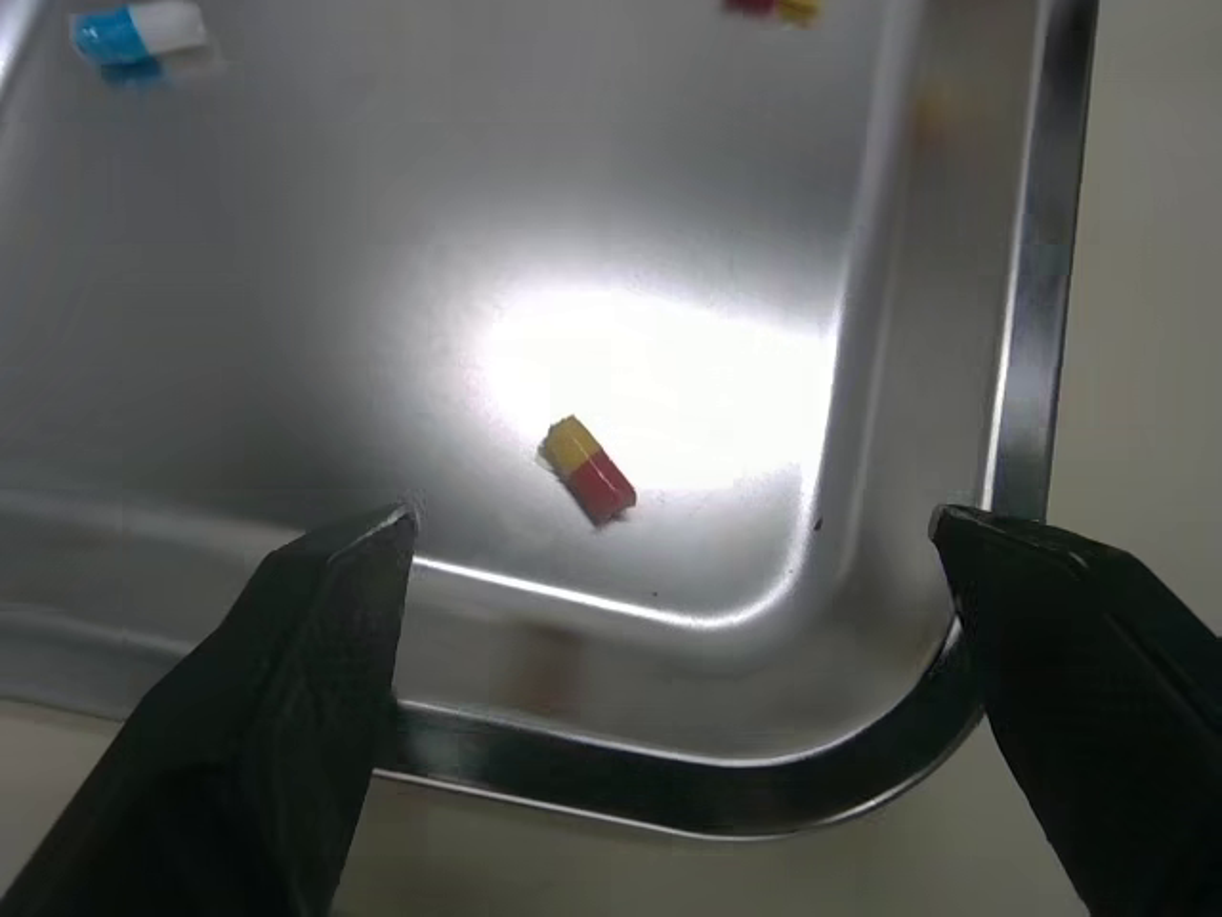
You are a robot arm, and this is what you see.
What's the physical length of the red-yellow capsule in inches?
Answer:
0.8 inches.
How far back from the lens is the tray in inches?
Answer:
4.5 inches.
Depth to the red-yellow capsule, please. Give it in inches.
Answer:
4.9 inches.
